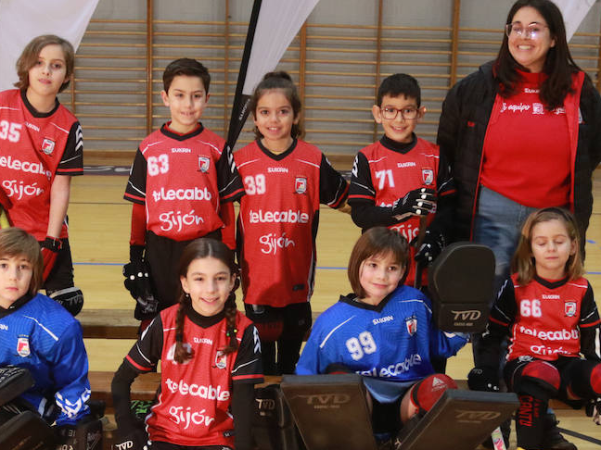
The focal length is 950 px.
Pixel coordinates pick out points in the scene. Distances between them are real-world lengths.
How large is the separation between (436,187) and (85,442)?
153 centimetres

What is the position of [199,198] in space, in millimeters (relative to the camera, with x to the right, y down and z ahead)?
(-352, -91, 3311)

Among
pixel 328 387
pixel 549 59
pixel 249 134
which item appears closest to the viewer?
pixel 328 387

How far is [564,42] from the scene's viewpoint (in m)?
3.18

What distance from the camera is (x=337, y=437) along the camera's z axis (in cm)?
281

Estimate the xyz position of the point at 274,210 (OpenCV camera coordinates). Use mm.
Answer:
(-96, -50, 3425)

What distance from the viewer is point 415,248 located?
11.3 ft

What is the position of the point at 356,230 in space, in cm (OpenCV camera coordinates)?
(48, 5, 814)

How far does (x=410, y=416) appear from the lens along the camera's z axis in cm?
285

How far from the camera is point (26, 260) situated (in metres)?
2.92

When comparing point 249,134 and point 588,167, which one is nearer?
point 588,167

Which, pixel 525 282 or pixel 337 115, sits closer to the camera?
pixel 525 282

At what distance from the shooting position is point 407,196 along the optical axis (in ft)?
11.1

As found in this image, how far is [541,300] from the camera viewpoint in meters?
3.11

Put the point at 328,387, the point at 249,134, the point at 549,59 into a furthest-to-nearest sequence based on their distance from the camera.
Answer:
1. the point at 249,134
2. the point at 549,59
3. the point at 328,387

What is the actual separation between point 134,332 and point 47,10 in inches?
59.6

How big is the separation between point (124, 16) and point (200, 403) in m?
10.2

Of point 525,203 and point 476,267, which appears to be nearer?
point 476,267

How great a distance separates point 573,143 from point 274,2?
1420 millimetres

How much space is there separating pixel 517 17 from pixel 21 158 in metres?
1.83

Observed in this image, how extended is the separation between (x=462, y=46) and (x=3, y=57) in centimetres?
928

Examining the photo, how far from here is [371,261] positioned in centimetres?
299

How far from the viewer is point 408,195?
3.38 meters
